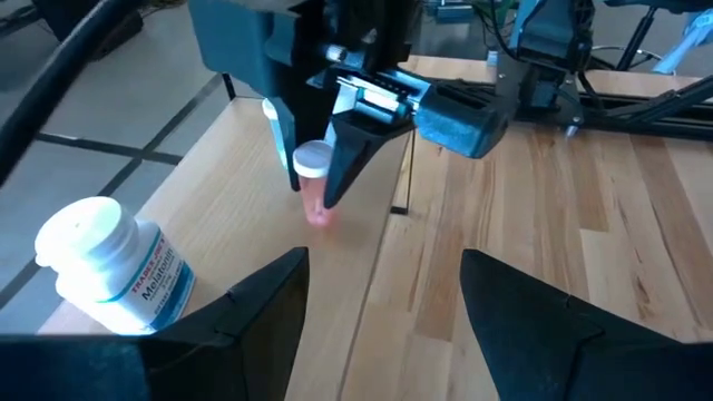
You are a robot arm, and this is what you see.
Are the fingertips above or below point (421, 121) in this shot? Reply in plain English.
The fingertips appear below point (421, 121) in the shot.
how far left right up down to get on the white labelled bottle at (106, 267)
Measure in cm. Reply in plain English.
Jog 13.2 centimeters to the left and 3.2 centimeters down.
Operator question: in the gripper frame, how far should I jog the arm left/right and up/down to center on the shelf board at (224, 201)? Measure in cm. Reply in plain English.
Aligning the claw with the shelf board at (224, 201) in the tool frame takes 12.0 centimeters to the left and 4.3 centimeters down.
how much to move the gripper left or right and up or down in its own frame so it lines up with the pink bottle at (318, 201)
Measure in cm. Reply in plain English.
Aligning the claw with the pink bottle at (318, 201) in the tool frame takes 3.9 centimeters to the left and 2.8 centimeters down.
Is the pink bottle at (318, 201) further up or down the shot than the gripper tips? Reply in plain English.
The pink bottle at (318, 201) is further up in the shot.
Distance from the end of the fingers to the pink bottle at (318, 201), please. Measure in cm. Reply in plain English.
14.7 centimeters from the fingertips.
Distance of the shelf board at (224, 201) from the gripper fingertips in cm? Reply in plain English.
Something like 22.0 centimeters.
